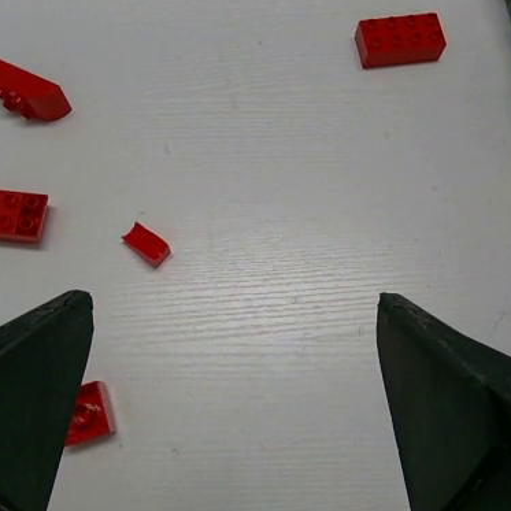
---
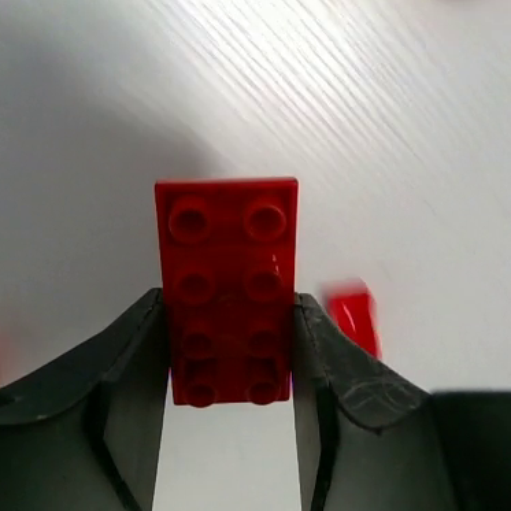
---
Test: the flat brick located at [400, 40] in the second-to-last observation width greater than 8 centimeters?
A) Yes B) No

B

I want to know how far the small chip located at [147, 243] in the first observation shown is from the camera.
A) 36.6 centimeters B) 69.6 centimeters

A

